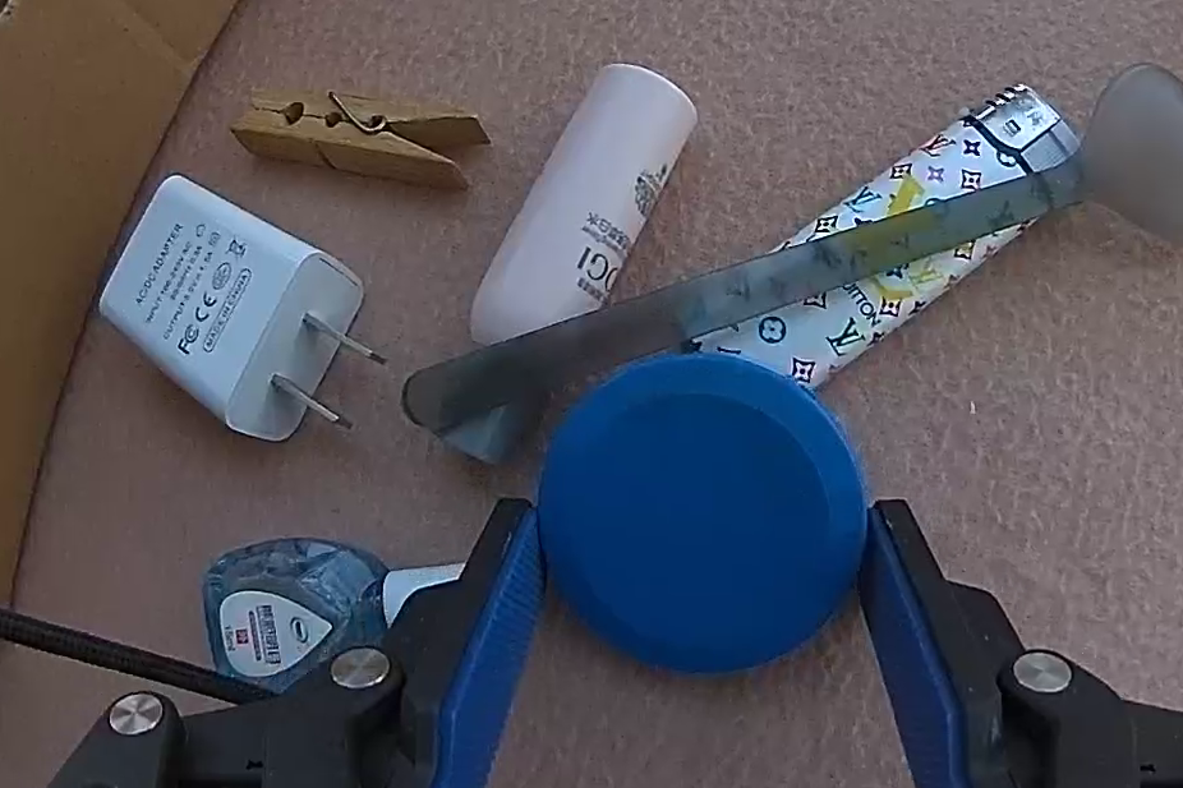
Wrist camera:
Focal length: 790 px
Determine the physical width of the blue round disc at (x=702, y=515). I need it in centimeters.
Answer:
4.8cm.
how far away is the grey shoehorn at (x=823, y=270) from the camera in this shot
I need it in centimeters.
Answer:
12.7cm.
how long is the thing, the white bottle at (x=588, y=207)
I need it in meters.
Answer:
0.050m.
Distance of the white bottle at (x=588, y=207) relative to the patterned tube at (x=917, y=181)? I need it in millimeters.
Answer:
57mm.
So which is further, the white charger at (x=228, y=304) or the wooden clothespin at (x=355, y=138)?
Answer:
The wooden clothespin.
